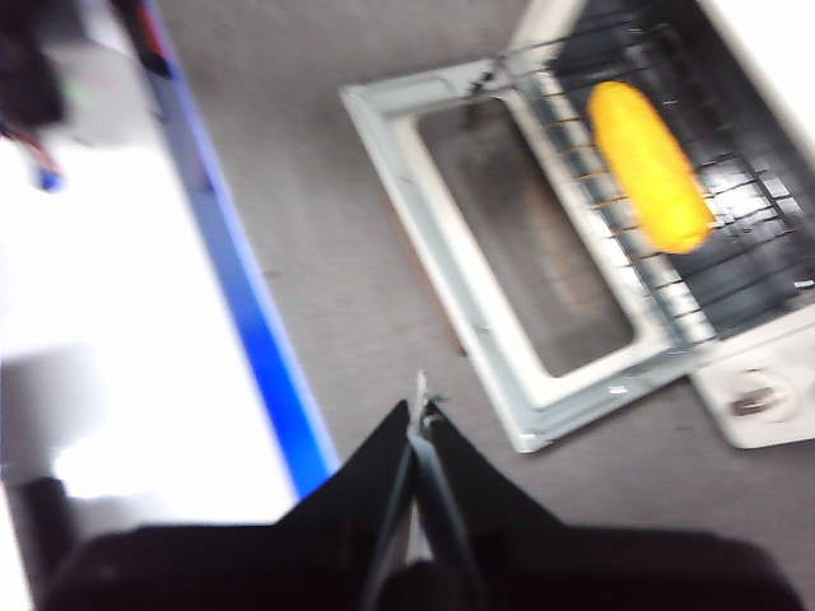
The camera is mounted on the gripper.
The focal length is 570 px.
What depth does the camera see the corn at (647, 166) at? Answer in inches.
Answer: 15.5 inches
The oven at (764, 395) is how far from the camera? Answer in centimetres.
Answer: 37.7 centimetres
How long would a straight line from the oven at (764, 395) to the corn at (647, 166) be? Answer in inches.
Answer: 6.7 inches
